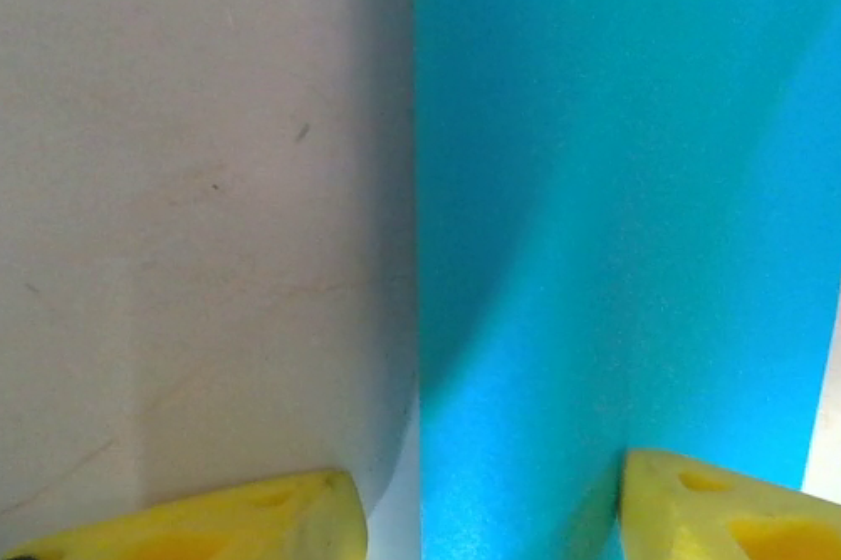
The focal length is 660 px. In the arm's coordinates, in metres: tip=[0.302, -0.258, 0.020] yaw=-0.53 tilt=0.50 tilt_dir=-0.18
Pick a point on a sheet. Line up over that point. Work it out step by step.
Sheet: at (662, 173)
Where the gripper would land: (471, 484)
Offset right in the picture ≈ 0.029 m
Offset up in the picture ≈ 0.042 m
Picture right, in the arm's axes = (cos(yaw), sin(yaw)) = (cos(-0.53), sin(-0.53)) = (0.863, -0.506)
Picture up, in the arm's axes = (-sin(yaw), cos(yaw)) = (0.506, 0.863)
Move = offset right × picture right + offset up × picture up = 0.029 × (0.863, -0.506) + 0.042 × (0.506, 0.863) = (0.046, 0.022) m
New position = tip + move = (0.302, -0.258) + (0.046, 0.022) = (0.348, -0.236) m
Distance to move = √(0.046² + 0.022²) = 0.051 m
Lined up before the move (within 0.02 m)? 0.051 ≥ 0.02, so no
